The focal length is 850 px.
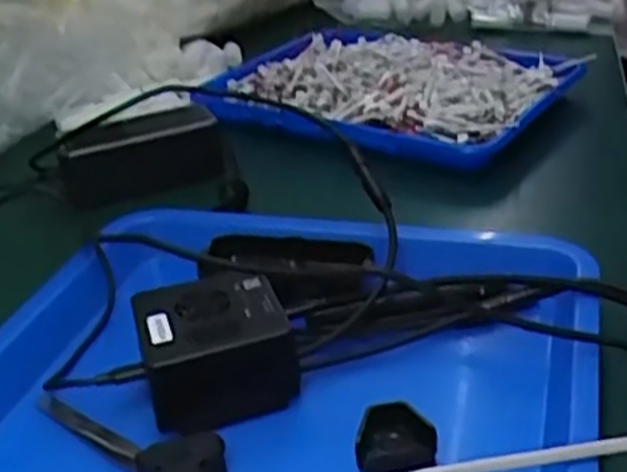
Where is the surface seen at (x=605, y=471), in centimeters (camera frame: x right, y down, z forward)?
(12.9, 10.4, 37.1)

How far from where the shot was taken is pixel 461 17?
1.006 metres

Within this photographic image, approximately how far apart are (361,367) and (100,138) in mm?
313

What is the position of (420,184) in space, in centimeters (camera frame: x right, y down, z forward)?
(8.8, -4.2, 69.0)

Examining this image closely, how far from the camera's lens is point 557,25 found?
3.221ft

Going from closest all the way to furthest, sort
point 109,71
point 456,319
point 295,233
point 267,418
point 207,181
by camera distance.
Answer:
point 267,418 < point 456,319 < point 295,233 < point 207,181 < point 109,71

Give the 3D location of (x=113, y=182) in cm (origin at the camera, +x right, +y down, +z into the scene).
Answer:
(-15.3, -4.1, 65.6)

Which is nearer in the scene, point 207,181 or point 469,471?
point 469,471

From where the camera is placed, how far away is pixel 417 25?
1013 millimetres

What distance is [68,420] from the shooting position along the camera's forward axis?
0.460 m

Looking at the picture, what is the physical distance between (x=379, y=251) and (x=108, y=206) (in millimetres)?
246

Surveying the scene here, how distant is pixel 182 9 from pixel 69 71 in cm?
17.4

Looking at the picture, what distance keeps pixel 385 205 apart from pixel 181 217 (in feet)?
0.477

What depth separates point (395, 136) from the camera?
70.2 cm

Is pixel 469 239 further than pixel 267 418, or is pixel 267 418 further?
pixel 469 239

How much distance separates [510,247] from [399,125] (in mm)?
218

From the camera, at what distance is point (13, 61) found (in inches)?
30.34

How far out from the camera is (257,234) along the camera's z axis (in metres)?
0.555

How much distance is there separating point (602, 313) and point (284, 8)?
0.665 m

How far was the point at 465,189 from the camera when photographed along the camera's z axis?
68.8cm

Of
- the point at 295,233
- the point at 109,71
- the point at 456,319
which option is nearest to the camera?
the point at 456,319

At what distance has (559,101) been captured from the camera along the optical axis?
76.6 centimetres

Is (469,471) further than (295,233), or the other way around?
(295,233)
